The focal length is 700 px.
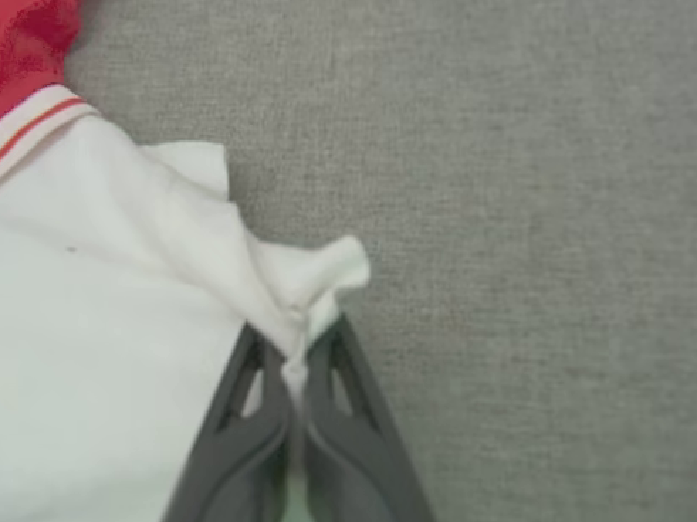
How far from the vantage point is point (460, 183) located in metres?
0.18

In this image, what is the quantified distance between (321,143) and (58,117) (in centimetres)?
7.0

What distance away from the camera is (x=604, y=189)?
18.1 centimetres

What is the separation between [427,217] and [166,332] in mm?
78

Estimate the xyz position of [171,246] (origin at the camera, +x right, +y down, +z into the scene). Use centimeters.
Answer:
(-3.4, -0.3, 13.3)

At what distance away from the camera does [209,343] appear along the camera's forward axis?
126 millimetres

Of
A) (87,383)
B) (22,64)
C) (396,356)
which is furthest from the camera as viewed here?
(22,64)

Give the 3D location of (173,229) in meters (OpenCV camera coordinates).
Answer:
(-0.034, -0.006, 0.132)

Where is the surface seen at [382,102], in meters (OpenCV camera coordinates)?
(0.009, -0.045, 0.202)

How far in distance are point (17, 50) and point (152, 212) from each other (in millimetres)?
112

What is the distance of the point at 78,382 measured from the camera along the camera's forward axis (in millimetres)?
125

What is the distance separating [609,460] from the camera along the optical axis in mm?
146

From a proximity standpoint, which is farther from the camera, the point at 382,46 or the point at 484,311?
the point at 382,46

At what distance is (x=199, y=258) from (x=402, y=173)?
3.09 inches

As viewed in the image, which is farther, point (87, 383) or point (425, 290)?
point (425, 290)

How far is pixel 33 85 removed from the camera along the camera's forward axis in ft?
0.67

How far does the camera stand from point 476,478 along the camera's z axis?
0.15 meters

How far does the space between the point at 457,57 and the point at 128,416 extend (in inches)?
5.67

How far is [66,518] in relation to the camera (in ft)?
0.39

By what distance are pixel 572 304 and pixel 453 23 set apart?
0.331 feet

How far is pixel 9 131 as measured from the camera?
0.579 ft

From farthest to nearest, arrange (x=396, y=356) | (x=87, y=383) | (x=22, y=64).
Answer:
(x=22, y=64) > (x=396, y=356) > (x=87, y=383)
